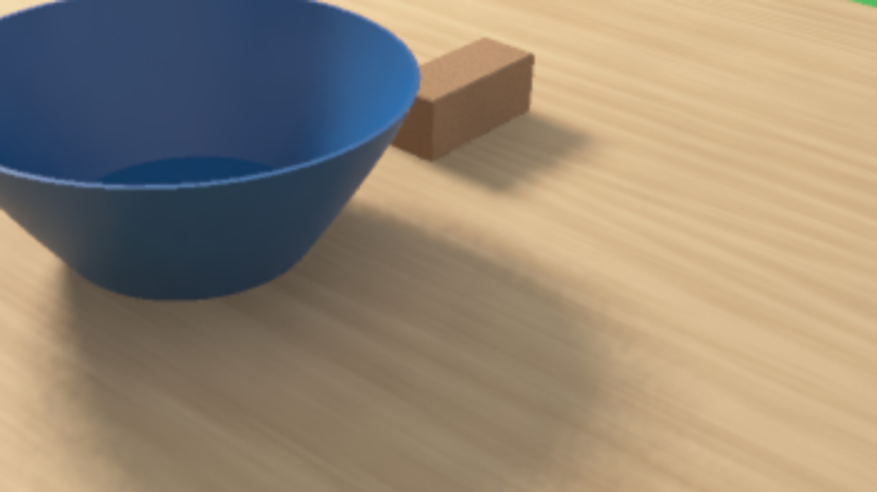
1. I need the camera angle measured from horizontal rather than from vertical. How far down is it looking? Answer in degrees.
32
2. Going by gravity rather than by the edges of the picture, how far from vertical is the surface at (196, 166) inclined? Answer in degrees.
88
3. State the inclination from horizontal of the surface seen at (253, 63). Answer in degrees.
60
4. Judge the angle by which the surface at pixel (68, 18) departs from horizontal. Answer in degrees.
67
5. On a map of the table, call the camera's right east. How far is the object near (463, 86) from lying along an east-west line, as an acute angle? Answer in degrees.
51
